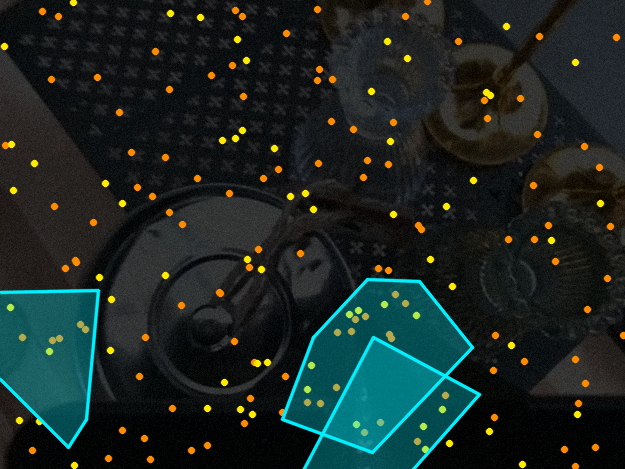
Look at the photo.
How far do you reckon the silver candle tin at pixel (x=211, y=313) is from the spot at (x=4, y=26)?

Roughly 21.3 cm.

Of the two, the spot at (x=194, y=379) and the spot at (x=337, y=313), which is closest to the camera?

The spot at (x=337, y=313).

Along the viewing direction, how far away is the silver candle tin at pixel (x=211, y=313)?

Roughly 12.6 cm.

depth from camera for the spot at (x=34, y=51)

Roughly 22.3 cm.

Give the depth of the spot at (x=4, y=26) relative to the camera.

Roughly 22.6 cm.

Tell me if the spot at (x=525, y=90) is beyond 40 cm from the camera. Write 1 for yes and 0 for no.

0

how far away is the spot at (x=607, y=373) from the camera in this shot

Roughly 32.4 cm.

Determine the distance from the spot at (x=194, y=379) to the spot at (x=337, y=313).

Roughly 6.4 cm.

